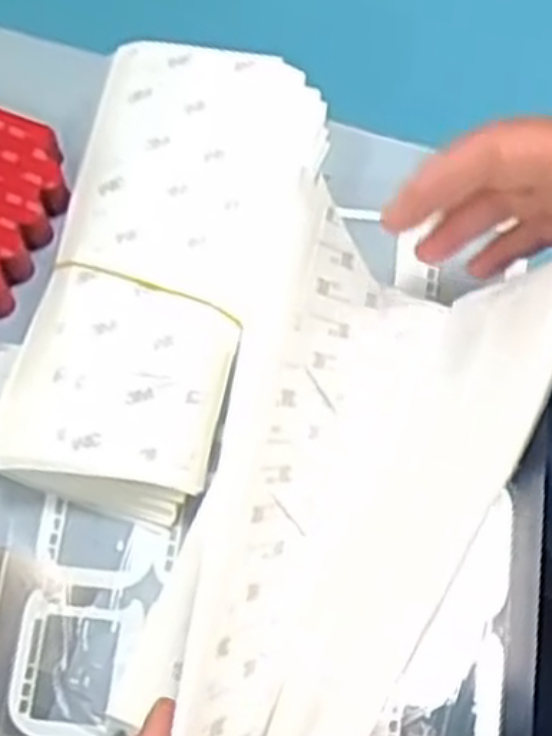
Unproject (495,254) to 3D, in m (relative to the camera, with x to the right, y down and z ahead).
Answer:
(0.096, -0.049, 0.488)

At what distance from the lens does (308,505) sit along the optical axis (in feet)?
1.404

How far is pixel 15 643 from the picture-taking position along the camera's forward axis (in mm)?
469

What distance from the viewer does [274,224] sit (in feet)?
1.663

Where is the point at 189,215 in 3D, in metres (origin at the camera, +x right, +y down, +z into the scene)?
(-0.038, -0.066, 0.509)

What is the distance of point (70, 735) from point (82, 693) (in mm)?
18

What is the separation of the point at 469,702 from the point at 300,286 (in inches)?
7.50

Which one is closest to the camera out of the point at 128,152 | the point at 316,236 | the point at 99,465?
the point at 316,236

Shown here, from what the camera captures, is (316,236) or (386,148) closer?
(316,236)

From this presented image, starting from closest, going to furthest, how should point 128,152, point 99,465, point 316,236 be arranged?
point 316,236 < point 99,465 < point 128,152

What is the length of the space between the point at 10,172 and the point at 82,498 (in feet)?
0.525

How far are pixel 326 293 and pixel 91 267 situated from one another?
12.8 cm

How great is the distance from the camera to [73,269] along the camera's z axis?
1.662ft

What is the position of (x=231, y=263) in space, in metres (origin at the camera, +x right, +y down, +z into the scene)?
(-0.019, -0.045, 0.501)

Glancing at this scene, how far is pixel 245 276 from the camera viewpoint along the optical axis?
498mm

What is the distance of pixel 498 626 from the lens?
0.464m

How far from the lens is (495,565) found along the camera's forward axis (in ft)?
1.537

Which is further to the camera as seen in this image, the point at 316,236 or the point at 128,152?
the point at 128,152

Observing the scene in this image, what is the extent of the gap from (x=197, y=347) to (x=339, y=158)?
0.138 metres

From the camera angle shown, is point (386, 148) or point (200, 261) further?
point (386, 148)

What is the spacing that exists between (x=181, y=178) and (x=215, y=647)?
0.787 ft

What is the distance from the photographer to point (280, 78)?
0.544 metres

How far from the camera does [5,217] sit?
0.531 m
